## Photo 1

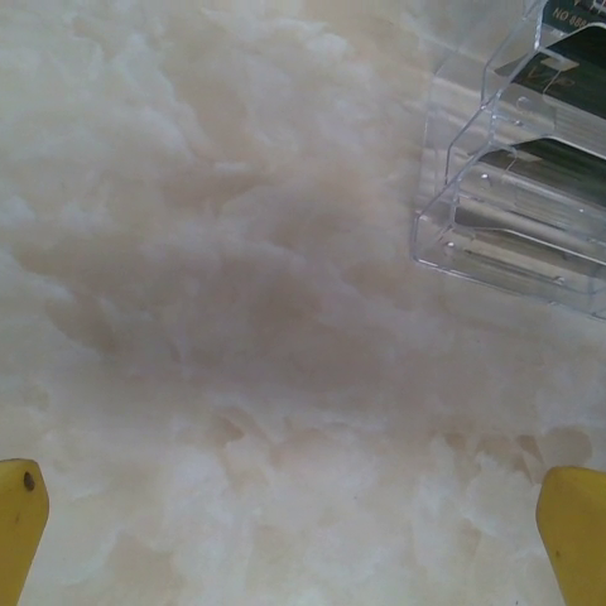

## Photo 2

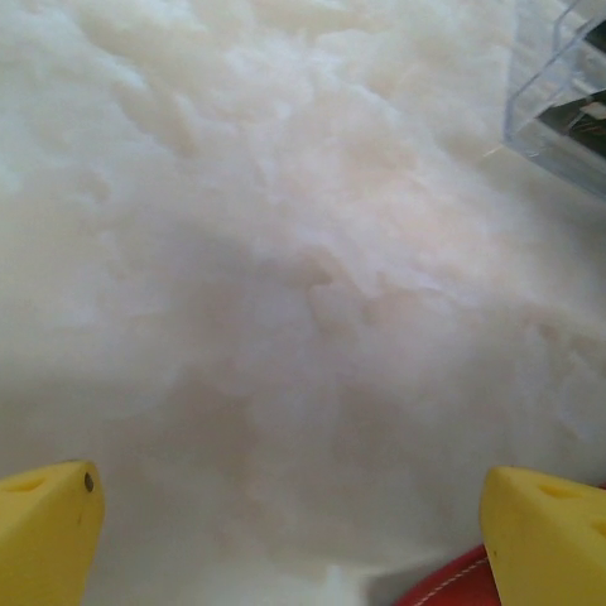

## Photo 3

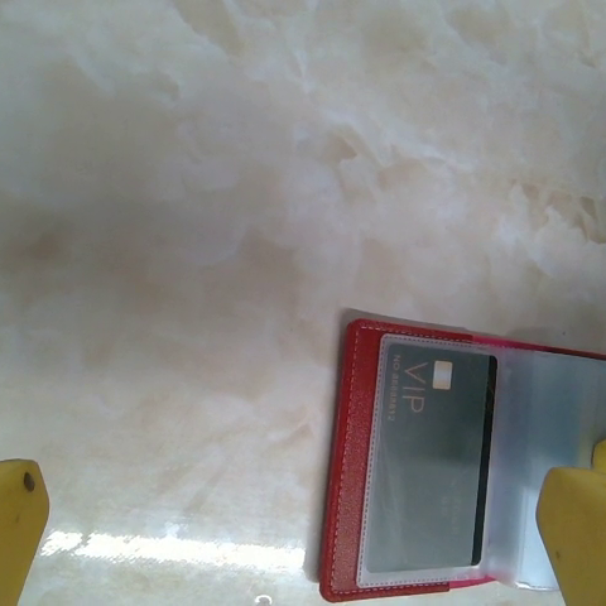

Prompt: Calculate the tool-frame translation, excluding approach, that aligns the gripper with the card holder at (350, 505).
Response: Right by 0.022 metres; down by 0.075 metres

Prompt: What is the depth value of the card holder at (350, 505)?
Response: 0.184 metres

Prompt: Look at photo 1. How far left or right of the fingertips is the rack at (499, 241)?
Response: Right by 0.100 metres

